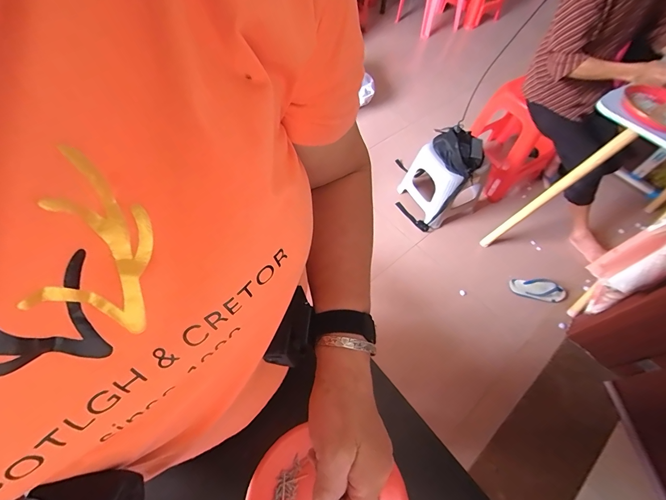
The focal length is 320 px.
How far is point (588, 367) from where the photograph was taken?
127.0 cm

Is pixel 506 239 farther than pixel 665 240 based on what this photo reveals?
Yes

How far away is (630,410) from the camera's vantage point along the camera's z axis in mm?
1163

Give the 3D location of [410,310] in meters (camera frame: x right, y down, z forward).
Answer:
(0.352, 0.273, 1.462)

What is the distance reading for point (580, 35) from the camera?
109.0 cm

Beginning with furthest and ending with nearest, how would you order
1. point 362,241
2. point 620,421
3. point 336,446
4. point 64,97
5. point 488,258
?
point 488,258
point 620,421
point 362,241
point 336,446
point 64,97

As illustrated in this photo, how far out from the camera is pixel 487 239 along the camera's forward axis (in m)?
1.543

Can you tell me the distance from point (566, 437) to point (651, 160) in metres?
1.447

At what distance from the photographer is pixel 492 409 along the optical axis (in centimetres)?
115.9

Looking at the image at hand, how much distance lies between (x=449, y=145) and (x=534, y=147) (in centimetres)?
73.4

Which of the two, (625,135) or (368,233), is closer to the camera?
(368,233)

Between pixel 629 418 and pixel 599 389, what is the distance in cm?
11.6

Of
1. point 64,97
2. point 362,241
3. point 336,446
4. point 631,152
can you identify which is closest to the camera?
point 64,97

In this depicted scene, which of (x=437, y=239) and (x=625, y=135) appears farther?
(x=437, y=239)

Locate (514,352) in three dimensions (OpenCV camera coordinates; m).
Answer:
(0.718, 0.404, 1.282)

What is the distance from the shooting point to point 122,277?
0.456 feet

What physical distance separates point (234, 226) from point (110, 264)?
5.2 centimetres

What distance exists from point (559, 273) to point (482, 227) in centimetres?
39.2

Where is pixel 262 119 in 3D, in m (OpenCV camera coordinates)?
(-0.032, -0.060, 0.148)

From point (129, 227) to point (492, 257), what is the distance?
5.300 ft

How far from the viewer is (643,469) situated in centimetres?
106.4

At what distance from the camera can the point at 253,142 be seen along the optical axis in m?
0.143

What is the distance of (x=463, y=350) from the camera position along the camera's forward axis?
1.296 metres
